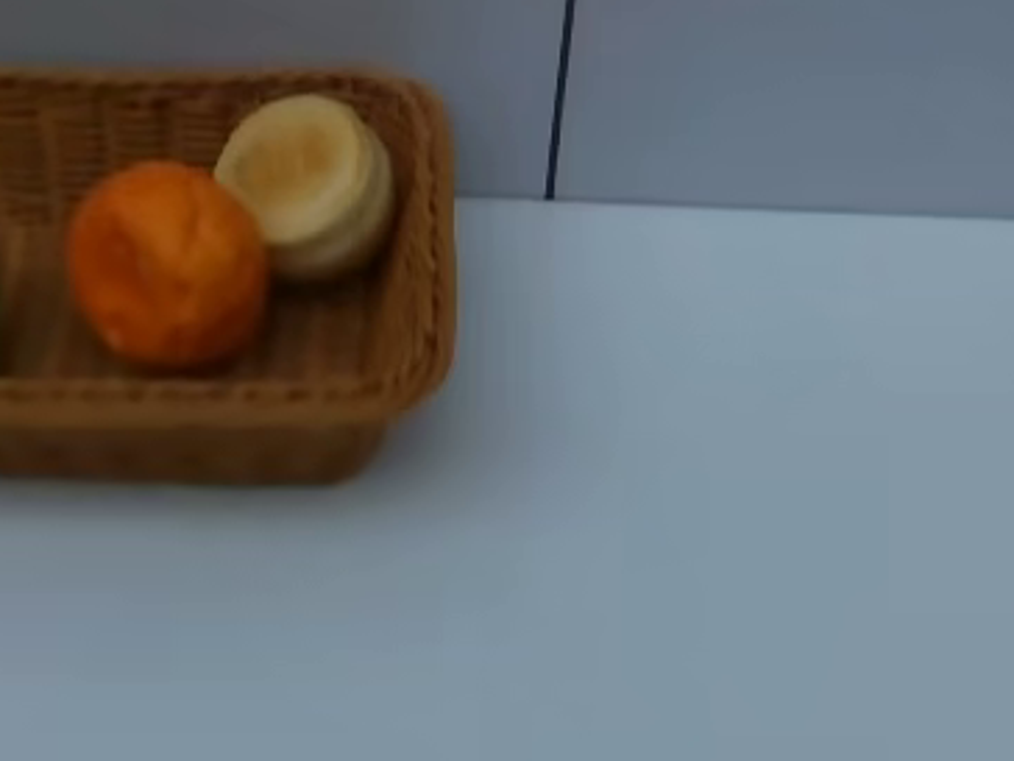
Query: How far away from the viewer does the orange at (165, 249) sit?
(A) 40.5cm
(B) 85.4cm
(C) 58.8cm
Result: (C) 58.8cm
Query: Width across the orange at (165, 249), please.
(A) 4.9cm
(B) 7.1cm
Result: (B) 7.1cm
